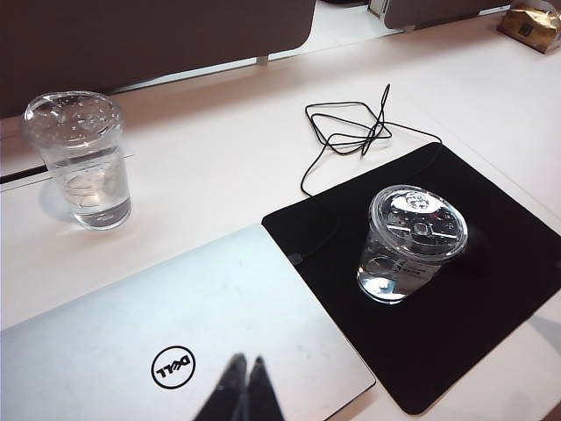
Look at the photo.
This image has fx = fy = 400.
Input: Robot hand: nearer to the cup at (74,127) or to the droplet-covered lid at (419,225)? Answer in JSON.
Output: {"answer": "droplet-covered lid"}
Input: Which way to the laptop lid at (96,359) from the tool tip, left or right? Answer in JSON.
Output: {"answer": "left"}
